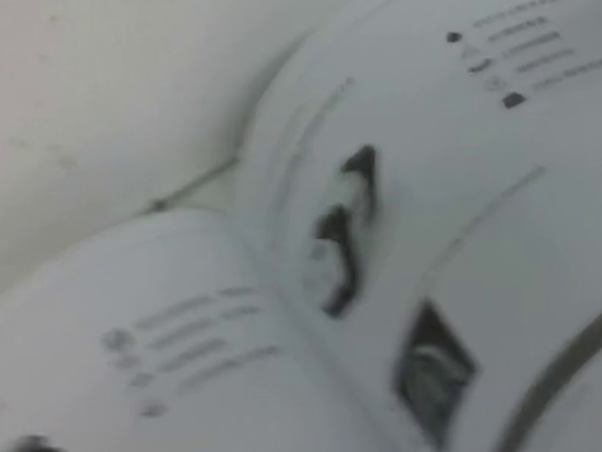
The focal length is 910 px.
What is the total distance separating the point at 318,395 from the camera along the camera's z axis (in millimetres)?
350

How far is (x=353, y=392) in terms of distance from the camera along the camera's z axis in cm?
35.5

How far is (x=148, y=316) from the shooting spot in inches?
14.81

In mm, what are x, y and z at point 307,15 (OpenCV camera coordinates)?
(3, -89, 388)

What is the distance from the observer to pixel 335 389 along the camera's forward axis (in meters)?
0.354

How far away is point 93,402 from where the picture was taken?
1.179ft

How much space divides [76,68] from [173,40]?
1.54 inches

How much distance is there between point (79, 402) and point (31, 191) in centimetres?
8.8

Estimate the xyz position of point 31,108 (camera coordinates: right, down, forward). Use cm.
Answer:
(-10.2, -4.5, 35.4)

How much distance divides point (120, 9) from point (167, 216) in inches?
4.10

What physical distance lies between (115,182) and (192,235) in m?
0.040

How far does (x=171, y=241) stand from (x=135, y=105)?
0.063 metres

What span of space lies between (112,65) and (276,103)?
0.080 metres

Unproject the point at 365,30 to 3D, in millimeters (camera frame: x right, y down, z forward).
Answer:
(29, -87, 407)

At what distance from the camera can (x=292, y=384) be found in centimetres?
35.2

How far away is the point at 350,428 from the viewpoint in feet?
1.116

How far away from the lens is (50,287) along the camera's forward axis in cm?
39.9

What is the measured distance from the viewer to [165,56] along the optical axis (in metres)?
0.368
